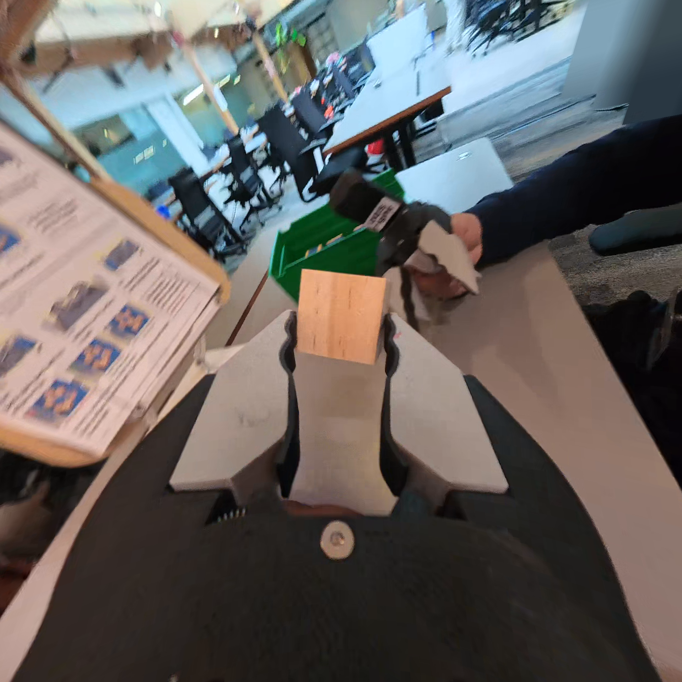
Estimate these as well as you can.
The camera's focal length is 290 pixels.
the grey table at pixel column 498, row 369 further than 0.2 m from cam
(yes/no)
Yes.
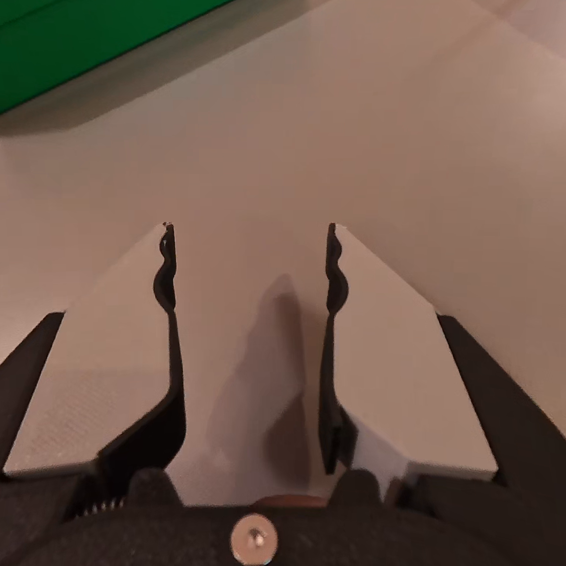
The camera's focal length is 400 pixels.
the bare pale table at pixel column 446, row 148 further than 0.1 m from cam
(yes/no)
Yes.
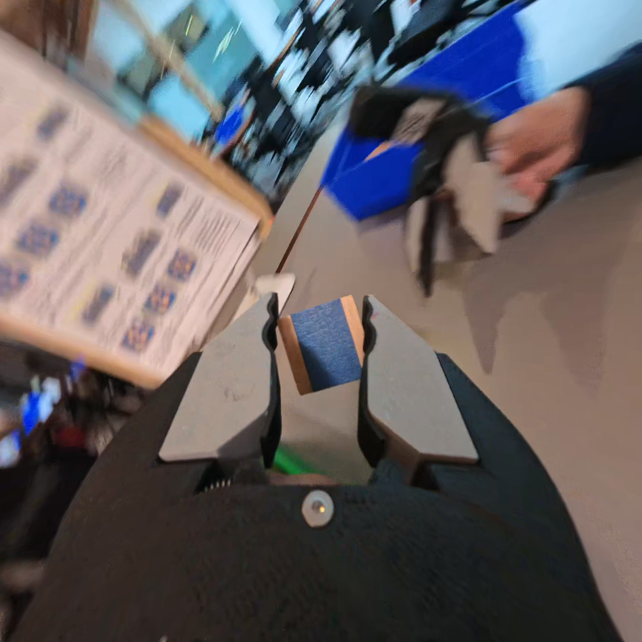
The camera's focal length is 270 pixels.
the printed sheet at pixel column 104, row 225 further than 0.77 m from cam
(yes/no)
No.
